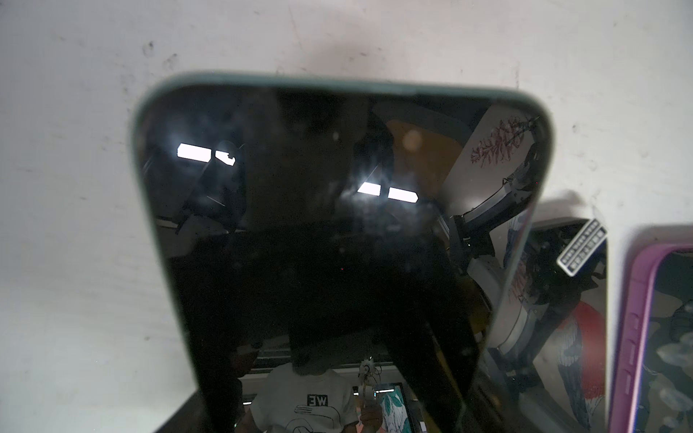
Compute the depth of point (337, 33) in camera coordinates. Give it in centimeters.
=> About 8.2 cm.
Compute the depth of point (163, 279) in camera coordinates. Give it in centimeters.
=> About 8.9 cm.
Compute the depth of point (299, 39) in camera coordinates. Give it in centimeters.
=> About 8.1 cm.
